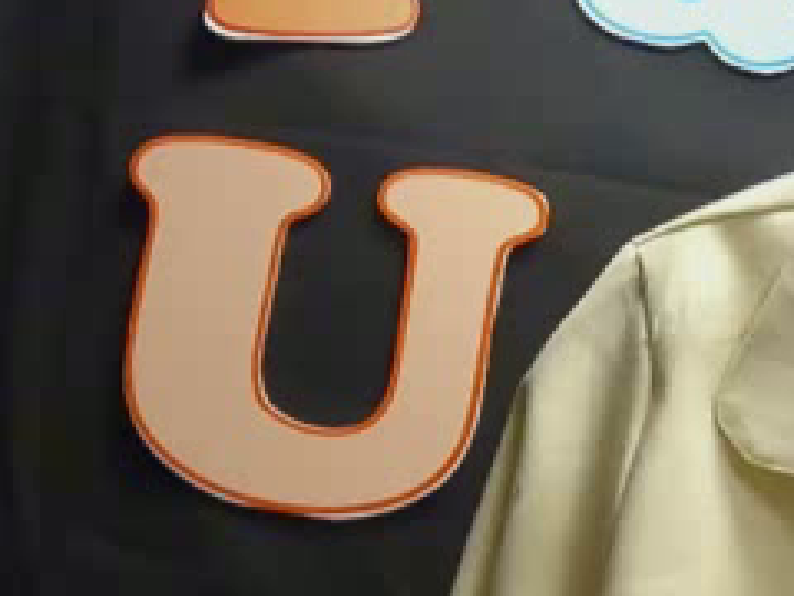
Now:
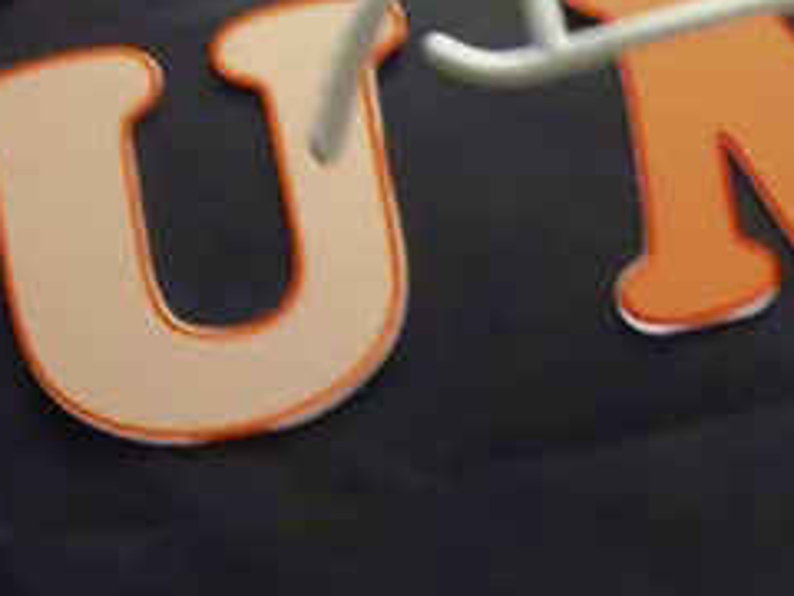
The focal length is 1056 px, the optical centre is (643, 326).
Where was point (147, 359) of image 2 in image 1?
[228, 423]
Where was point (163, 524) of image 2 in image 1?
[180, 560]
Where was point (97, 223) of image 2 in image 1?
[230, 296]
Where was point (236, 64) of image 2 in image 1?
[396, 207]
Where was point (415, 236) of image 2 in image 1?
[489, 405]
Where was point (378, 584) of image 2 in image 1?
out of view
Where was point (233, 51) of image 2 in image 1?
[397, 194]
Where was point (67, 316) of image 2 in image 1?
[173, 363]
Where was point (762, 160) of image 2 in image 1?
hidden
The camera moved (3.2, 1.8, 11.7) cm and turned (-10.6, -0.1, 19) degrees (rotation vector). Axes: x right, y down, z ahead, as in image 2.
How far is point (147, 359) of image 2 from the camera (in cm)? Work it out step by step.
In image 1: (228, 423)
Lens distortion: too large to triangulate
Estimated depth ~ 64.7 cm
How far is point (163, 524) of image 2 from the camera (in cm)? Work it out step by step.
In image 1: (180, 560)
Lens distortion: too large to triangulate
Estimated depth ~ 66.2 cm
